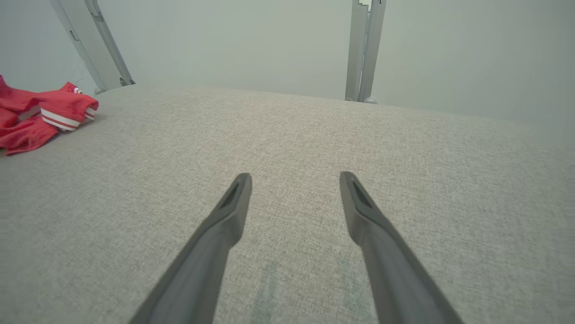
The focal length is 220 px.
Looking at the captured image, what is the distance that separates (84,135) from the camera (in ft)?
1.016

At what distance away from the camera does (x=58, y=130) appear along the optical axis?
1.057ft

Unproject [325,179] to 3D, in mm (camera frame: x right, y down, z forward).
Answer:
(35, 17, 198)

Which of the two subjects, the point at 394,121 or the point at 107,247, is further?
the point at 394,121

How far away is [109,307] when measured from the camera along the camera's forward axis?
13.5cm

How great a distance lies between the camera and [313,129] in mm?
268

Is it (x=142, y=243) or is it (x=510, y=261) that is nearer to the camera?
(x=510, y=261)

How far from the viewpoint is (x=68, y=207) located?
0.666 ft

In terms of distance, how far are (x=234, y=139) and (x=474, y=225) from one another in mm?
235

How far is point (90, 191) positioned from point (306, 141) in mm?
227

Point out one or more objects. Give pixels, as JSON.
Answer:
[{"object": "garment", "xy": [31, 116]}]

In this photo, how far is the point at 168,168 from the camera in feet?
0.755

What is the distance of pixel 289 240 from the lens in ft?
0.511

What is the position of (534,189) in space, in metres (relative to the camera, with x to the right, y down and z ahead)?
(0.208, 0.024, 0.176)

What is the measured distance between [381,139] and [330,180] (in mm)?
90

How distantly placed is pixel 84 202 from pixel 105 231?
5.7 centimetres

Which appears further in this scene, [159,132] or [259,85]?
[259,85]

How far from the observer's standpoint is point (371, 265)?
7.3 cm
